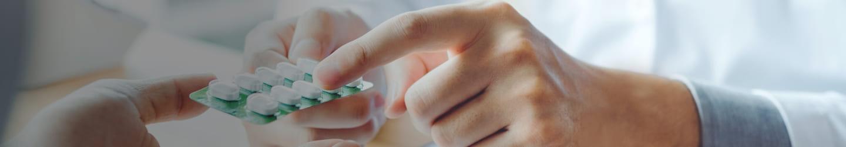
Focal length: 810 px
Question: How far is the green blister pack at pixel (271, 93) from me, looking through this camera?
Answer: 15.4 in

